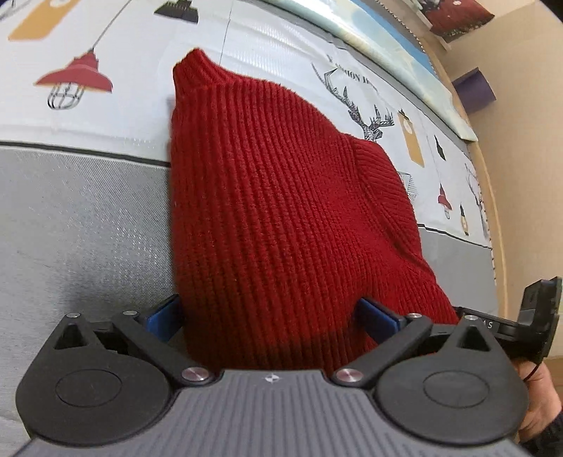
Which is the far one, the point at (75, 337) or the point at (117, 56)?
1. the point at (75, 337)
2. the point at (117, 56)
2
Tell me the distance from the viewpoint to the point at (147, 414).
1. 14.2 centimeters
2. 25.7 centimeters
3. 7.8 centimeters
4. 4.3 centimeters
4
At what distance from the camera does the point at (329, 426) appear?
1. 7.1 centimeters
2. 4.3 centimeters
2
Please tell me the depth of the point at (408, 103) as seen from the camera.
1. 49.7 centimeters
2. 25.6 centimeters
1
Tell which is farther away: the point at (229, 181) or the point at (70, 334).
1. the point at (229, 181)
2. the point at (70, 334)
1
